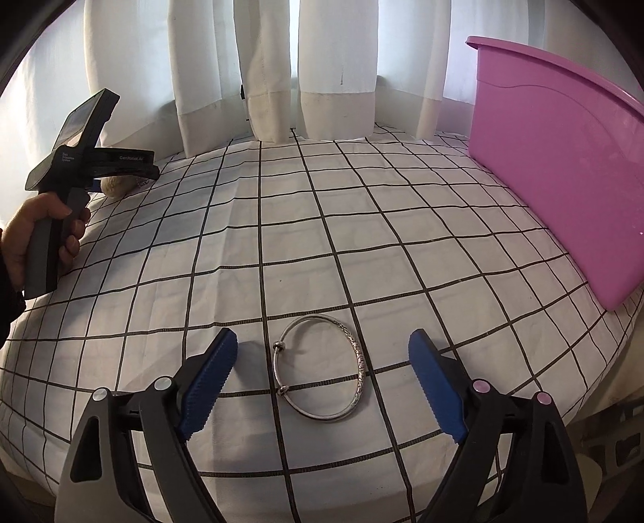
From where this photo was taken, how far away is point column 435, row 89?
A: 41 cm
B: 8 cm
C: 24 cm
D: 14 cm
C
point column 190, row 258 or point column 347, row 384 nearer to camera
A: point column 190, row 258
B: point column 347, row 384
B
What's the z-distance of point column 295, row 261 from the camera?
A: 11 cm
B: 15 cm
B
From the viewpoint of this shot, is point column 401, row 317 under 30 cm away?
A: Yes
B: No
A
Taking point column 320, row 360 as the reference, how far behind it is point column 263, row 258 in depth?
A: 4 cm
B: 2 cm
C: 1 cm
A
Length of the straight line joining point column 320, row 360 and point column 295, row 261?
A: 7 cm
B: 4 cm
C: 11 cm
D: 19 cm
A
